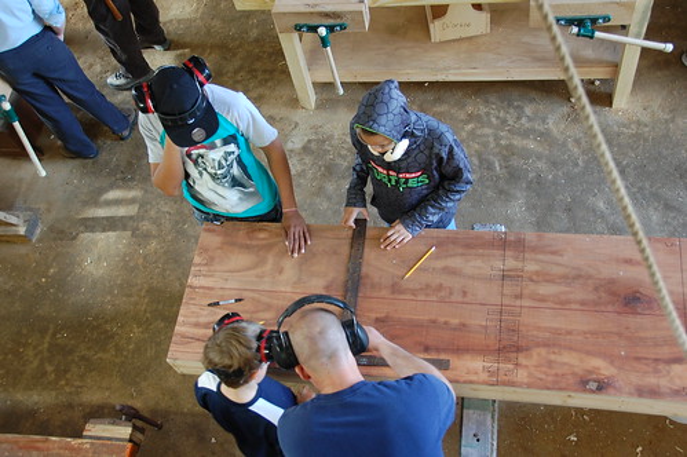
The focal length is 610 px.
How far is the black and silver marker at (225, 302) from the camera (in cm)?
249.0
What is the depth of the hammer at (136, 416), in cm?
306.0
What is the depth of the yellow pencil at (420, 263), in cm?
245.5
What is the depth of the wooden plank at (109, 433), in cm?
295.1
